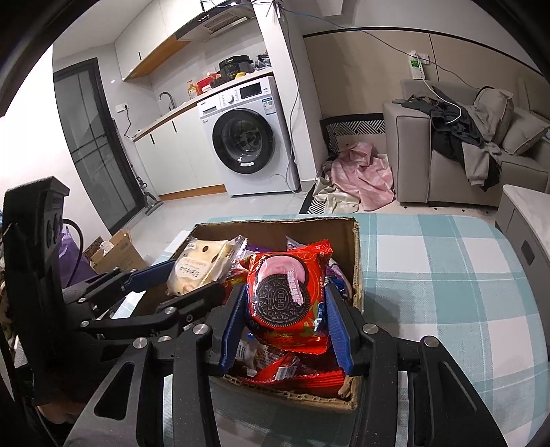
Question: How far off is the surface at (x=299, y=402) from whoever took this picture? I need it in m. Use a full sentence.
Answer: Measured from the camera, the surface at (x=299, y=402) is 0.09 m away.

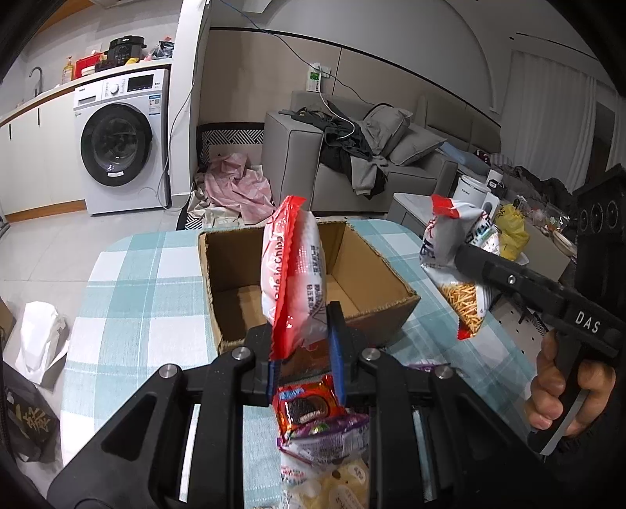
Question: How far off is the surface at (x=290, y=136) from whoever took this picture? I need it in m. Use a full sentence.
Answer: Measured from the camera, the surface at (x=290, y=136) is 1.43 m away.

